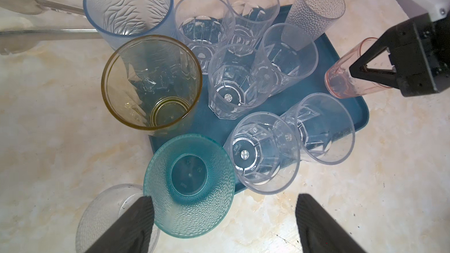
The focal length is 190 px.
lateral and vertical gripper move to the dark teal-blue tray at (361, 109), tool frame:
26.6 cm to the right and 9.6 cm down.
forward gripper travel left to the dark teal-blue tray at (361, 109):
25.9 cm.
